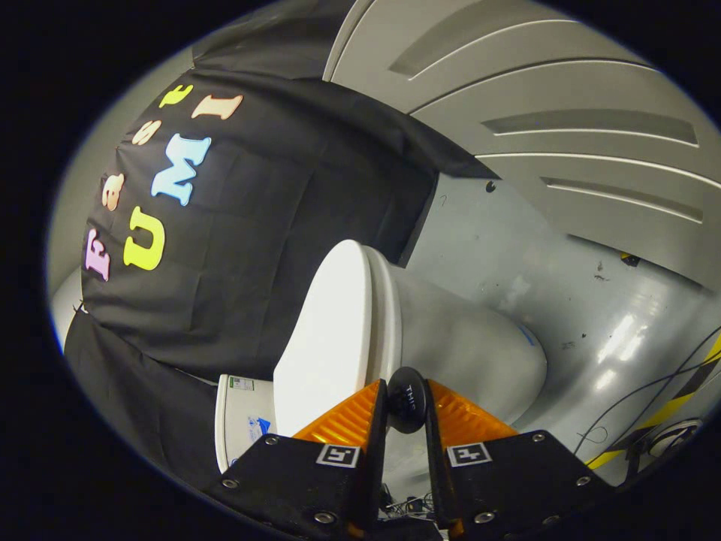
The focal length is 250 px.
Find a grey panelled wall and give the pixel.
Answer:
(568, 113)

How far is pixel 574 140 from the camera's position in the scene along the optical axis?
0.375 feet

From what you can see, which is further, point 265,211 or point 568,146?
point 265,211

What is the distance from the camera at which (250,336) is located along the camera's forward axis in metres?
1.084

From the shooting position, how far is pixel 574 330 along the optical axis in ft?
0.971

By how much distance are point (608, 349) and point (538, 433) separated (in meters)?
0.380

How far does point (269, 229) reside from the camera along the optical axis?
3.247 feet

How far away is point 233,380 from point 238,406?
0.085m

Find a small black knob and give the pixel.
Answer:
(407, 398)

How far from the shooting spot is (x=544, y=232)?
0.410 metres

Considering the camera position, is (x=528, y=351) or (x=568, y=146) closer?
(x=568, y=146)

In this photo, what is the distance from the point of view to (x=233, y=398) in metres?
0.420

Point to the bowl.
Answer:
(471,349)

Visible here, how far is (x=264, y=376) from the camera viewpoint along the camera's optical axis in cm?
112.3

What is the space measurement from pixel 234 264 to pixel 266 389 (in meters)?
0.701

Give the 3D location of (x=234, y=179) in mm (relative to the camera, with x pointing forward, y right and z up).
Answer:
(899, -563, 445)

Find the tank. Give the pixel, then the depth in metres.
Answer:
[241,421], 0.370 metres

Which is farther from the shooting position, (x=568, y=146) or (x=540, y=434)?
(x=568, y=146)

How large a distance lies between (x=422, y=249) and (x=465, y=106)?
2.229ft

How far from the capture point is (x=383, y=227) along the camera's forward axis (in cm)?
107.1

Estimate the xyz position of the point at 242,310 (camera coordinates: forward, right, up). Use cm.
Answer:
(105.2, -56.4, -20.3)
